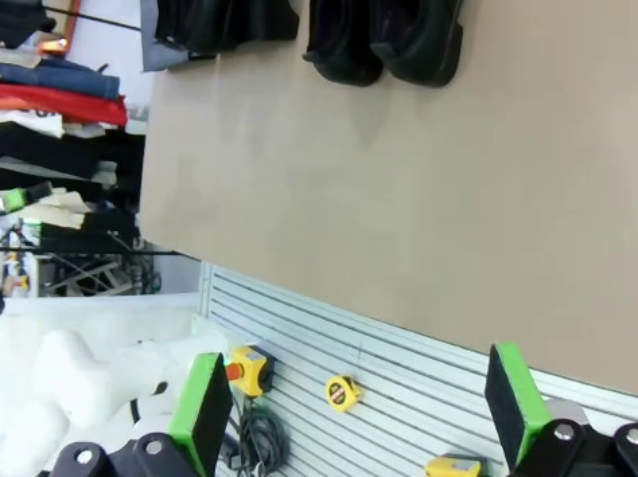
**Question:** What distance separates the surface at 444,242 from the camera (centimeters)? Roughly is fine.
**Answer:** Roughly 53 cm.

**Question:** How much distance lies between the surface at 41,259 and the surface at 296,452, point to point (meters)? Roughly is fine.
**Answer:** Close to 2.85 m.

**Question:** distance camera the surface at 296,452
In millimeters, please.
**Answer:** It's 918 mm away.

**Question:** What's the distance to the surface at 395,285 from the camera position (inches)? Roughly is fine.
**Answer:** About 23 in from the camera.

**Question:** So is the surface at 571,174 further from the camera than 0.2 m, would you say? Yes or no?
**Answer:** Yes

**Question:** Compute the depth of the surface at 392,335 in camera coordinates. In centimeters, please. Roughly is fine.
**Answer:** 75 cm.

